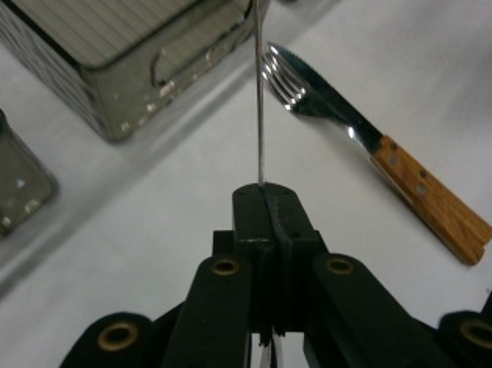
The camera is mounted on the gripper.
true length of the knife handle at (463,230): 0.096 metres
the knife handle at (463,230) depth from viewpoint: 0.221 metres
